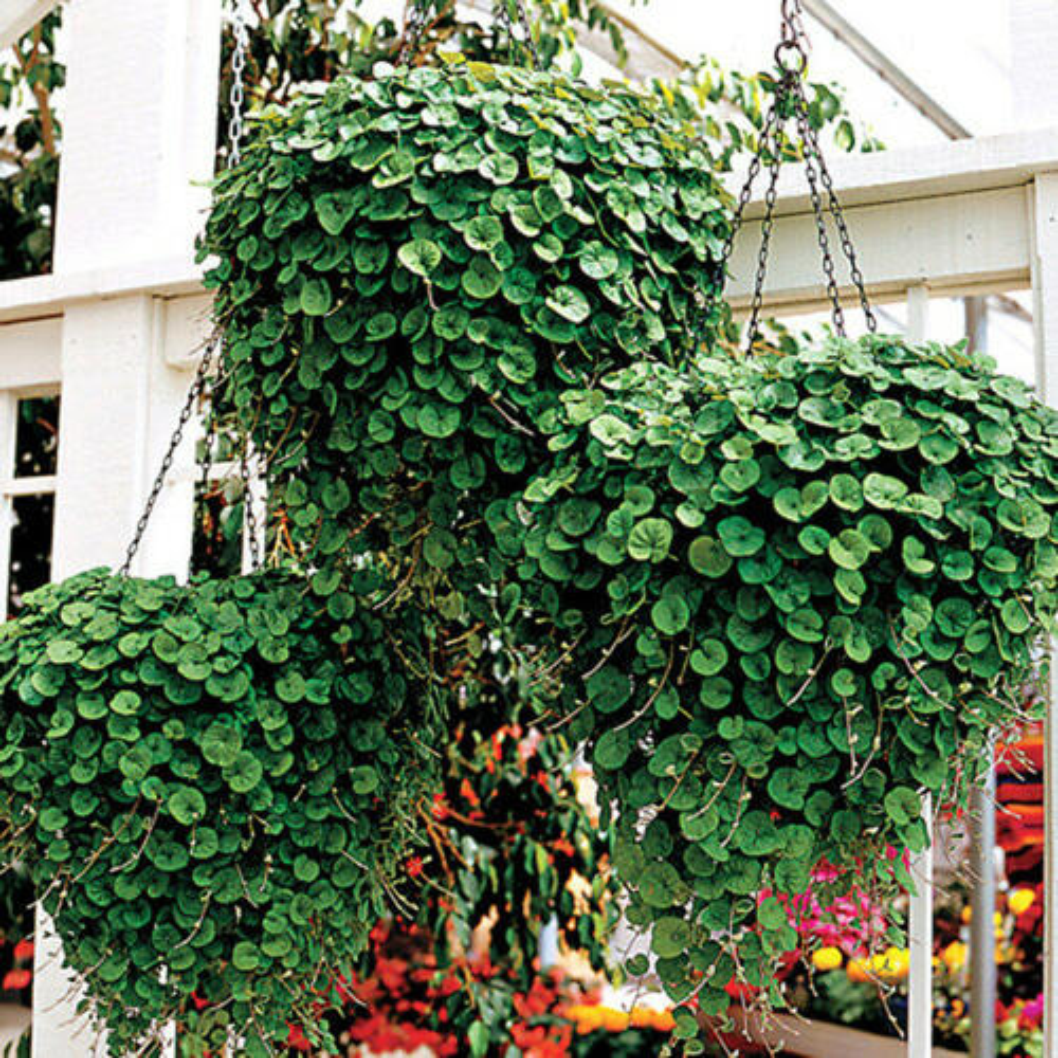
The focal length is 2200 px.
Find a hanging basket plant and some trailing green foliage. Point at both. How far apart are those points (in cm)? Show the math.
Hanging basket plant: at (792, 623), depth ≈ 188.0 cm
Trailing green foliage: at (445, 299), depth ≈ 205.4 cm
Offset in the image plane ≈ 42.4 cm
Depth offset = 205.4 - 188.0 = 17.4 cm
Straight-line distance = sqrt(offset in the image plane^2 + depth offset^2) = sqrt(42.4^2 + 17.4^2) = 45.8 cm
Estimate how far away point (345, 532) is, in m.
2.17
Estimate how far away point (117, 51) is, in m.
2.85
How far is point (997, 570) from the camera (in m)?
1.87
